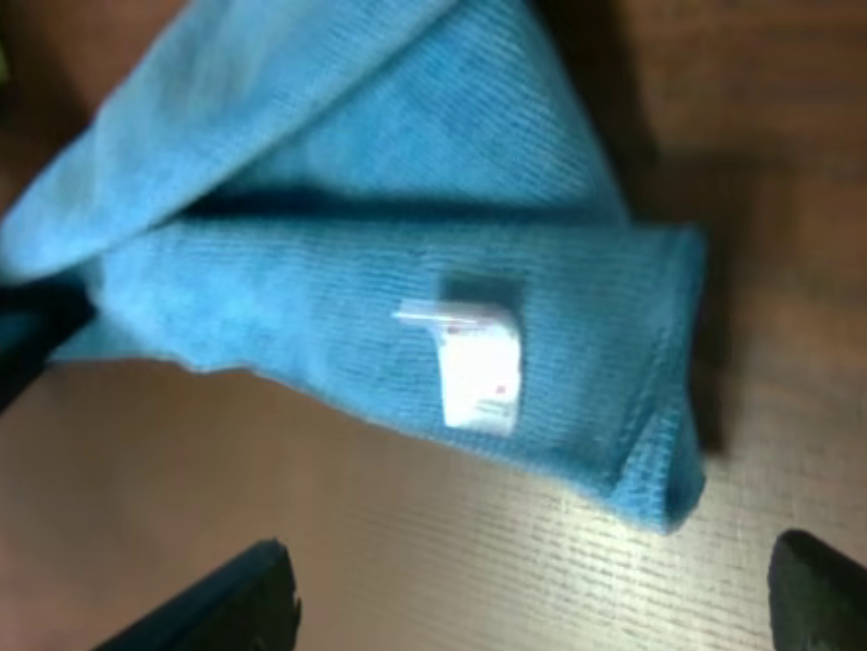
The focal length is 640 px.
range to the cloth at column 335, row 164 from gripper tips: 4.2 in
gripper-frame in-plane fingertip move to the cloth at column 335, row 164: left: 1.7 in / up: 1.9 in
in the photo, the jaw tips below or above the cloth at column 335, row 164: below
